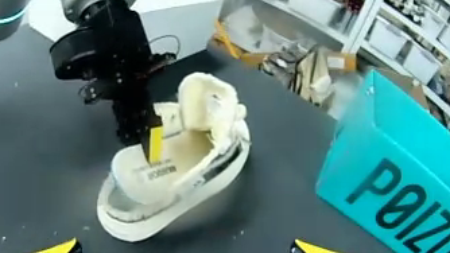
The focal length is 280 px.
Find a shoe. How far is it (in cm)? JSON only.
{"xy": [143, 197], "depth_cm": 29.2}
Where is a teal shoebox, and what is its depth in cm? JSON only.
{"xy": [398, 174], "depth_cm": 32.2}
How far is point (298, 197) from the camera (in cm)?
41.6
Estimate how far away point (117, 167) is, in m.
0.279
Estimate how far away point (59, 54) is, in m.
0.240
